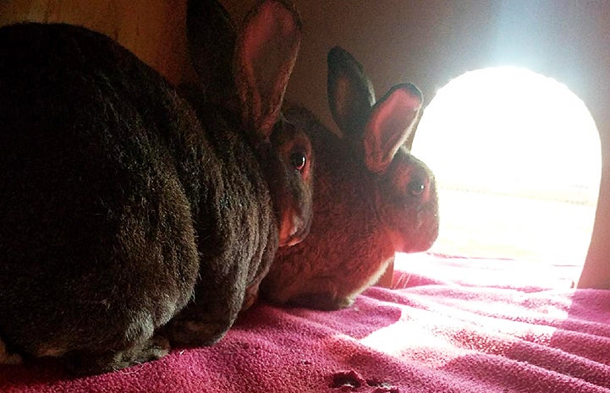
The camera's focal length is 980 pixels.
### Which is at a greater distance from the camera, the dark gray rabbit at x=357, y=194 or the spot at x=35, y=199? Answer in a sentence.
Given the dark gray rabbit at x=357, y=194 and the spot at x=35, y=199, the farther one from the lens is the dark gray rabbit at x=357, y=194.

### Which is at a greater distance from the camera, the spot at x=12, y=149 or the spot at x=540, y=23? Answer in a sentence.
Given the spot at x=12, y=149 and the spot at x=540, y=23, the farther one from the lens is the spot at x=540, y=23.

### What's the depth of the spot at x=376, y=130 in this frame? A rough figure will do. Answer in a sentence.
Measured from the camera, the spot at x=376, y=130 is 111 cm away.

